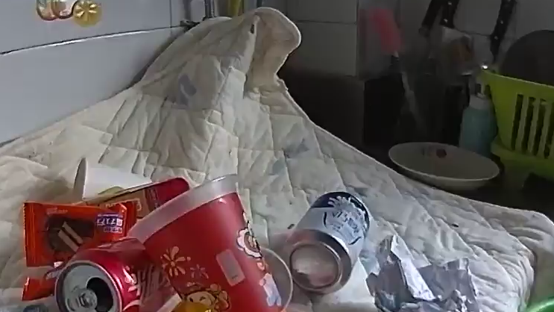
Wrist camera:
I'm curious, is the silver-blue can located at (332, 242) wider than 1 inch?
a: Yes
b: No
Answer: a
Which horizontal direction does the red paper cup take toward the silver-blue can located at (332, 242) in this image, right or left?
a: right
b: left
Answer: a
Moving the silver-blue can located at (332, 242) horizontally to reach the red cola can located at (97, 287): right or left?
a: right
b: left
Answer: b
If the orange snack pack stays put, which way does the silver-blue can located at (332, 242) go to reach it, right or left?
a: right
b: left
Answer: b
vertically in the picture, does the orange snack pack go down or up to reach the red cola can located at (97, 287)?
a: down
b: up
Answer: a
